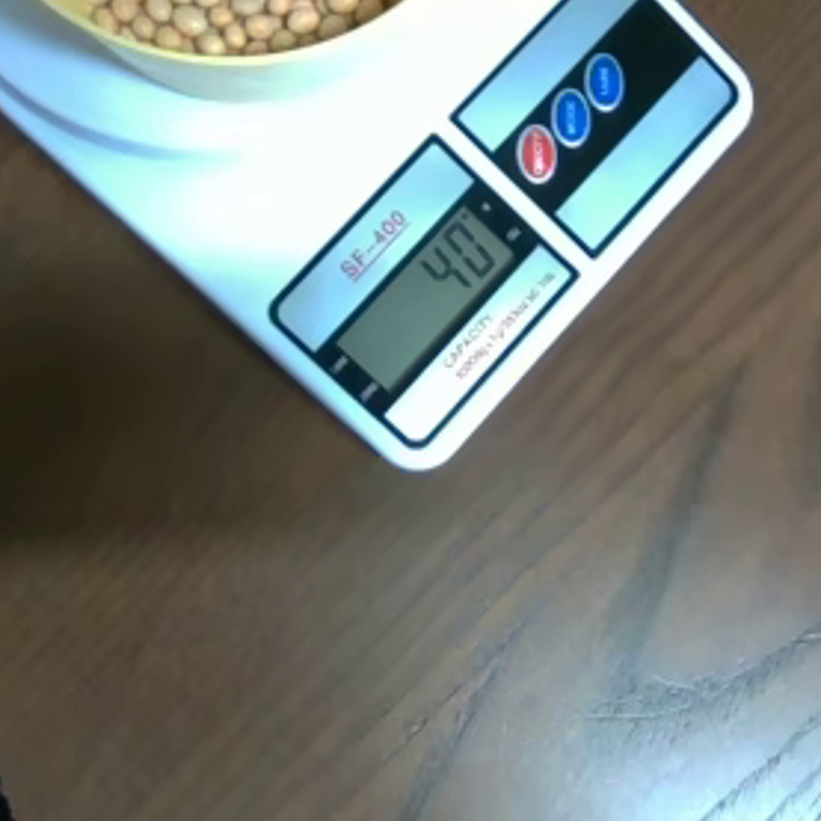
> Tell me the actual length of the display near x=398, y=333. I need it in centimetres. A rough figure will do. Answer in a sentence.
It's 5 cm long.
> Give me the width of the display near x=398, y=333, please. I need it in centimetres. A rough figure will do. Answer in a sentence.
I'd put it at 2 cm.
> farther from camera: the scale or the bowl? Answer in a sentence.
The scale sits farther back.
